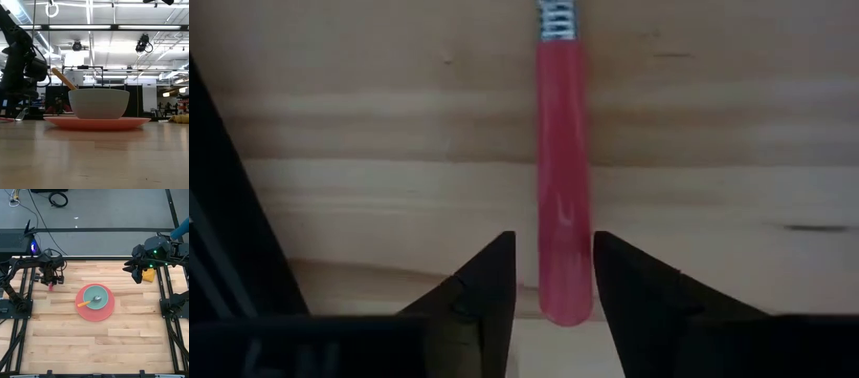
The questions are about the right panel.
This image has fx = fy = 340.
1. Vertical misalignment, gripper frame, to the red-handled fork near column 562, row 189: how much and which way? No need to be exact.
Up: 22 millimetres.
